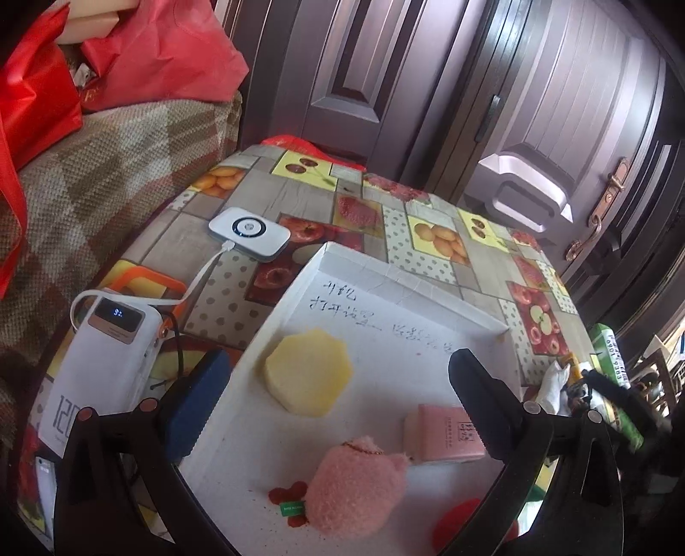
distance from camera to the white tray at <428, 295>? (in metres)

0.288 metres

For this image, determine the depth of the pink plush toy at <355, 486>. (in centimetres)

12.5 centimetres

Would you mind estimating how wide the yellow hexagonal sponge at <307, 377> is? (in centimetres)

6.3 centimetres

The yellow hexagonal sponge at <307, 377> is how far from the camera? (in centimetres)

19.0 centimetres

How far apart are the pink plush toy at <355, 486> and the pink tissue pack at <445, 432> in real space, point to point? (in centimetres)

9.1 centimetres

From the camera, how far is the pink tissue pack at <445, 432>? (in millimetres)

175 millimetres

